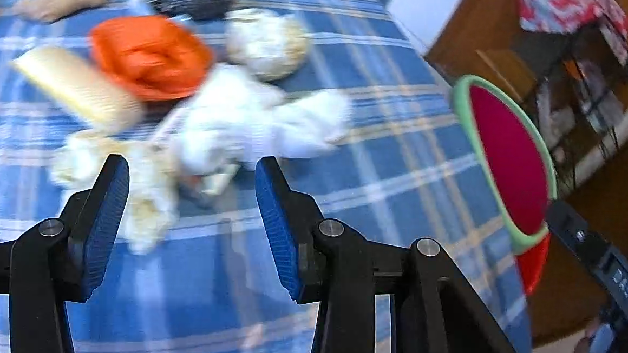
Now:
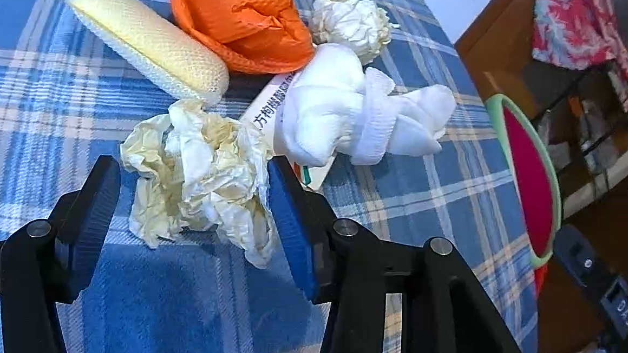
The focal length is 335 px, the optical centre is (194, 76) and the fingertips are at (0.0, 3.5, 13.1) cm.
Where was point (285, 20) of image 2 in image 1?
[177, 53]
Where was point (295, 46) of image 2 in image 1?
[186, 75]
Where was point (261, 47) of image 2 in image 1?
[163, 79]
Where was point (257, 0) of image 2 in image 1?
[144, 42]
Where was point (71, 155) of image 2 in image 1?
[26, 179]
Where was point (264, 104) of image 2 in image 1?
[167, 125]
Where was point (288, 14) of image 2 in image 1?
[180, 47]
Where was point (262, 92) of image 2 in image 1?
[167, 115]
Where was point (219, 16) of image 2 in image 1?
[124, 58]
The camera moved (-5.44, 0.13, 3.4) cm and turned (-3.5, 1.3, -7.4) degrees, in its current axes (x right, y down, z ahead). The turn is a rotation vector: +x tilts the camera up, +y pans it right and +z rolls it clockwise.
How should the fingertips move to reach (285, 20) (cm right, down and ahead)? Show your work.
In image 1: (177, 53)
Lens distortion: small
With the camera's turn undone = (177, 53) rotated by (3.5, -1.3, 7.4) degrees = (174, 30)
Disparity in x = 174 - 285 = -111 px
Pixels from centre = 174 - 194 = -20 px
Depth = (focal length * move right - pixels from centre * move ahead) / disparity = (335 * (-5.44) - (-20) * 3.4) / (-111) = (-1822.4 - (-68)) / (-111) = -1754.4 / (-111) = 15.8 cm
Right of the camera: about 4.4 cm
Down from the camera: about -2.8 cm
Offset = (right, down, depth) - fingertips = (4.4, -2.8, 15.8) - (0.0, 3.5, 13.1) = (4.4, -6.3, 2.7) cm
Would closing now pinch that exact spot? no
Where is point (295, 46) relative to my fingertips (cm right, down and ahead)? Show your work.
In image 1: (186, 75)
Lens distortion: small
With the camera's turn undone = (186, 75) rotated by (3.5, -1.3, 7.4) degrees = (180, 53)
Disparity in x = 180 - 295 = -115 px
Pixels from centre = 180 - 194 = -14 px
Depth = (focal length * move right - pixels from centre * move ahead) / disparity = (335 * (-5.44) - (-14) * 3.4) / (-115) = (-1822.4 - (-47.6)) / (-115) = -1774.8 / (-115) = 15.4 cm
Right of the camera: about 4.8 cm
Down from the camera: about -1.4 cm
Offset = (right, down, depth) - fingertips = (4.8, -1.4, 15.4) - (0.0, 3.5, 13.1) = (4.8, -4.9, 2.3) cm
Would closing now pinch that exact spot? no
